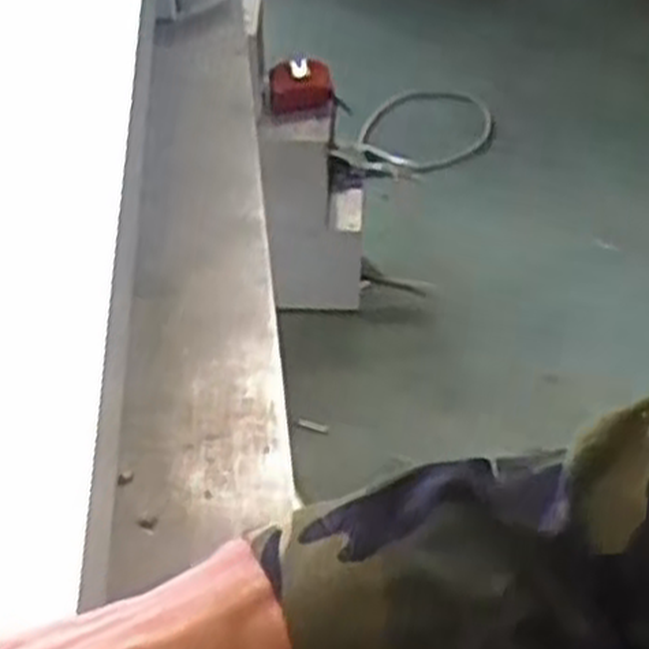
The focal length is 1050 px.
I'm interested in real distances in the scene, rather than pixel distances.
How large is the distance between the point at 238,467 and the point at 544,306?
3.315 ft

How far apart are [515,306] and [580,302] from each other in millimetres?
101

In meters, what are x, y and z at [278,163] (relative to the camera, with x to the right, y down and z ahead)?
(-0.048, -0.166, 1.080)

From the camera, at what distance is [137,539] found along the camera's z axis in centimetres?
47.9

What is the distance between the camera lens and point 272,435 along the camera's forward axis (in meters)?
0.531

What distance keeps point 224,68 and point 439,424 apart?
0.516 m

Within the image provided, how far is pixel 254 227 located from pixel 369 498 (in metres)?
0.347

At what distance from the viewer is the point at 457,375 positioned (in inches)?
45.79

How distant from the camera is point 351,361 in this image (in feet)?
3.810

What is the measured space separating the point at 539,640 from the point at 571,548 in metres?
0.030

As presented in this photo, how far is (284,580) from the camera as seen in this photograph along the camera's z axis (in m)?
0.302

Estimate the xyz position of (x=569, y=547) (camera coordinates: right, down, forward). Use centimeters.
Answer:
(7.6, 6.9, 32.6)

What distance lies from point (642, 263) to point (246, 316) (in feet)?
2.851

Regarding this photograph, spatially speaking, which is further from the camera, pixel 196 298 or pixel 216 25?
pixel 216 25

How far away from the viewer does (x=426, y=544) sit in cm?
31.5

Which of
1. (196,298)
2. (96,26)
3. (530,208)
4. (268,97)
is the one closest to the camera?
(196,298)

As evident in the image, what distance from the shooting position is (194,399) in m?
0.548

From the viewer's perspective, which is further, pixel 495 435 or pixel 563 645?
pixel 495 435

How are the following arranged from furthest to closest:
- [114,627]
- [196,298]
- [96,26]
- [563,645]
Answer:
1. [96,26]
2. [196,298]
3. [563,645]
4. [114,627]

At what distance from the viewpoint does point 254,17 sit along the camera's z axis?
106.4 cm

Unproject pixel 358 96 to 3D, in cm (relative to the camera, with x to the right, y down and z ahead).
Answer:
(7.1, -47.7, 220.1)

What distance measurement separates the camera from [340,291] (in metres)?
1.191

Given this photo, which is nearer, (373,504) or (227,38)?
(373,504)
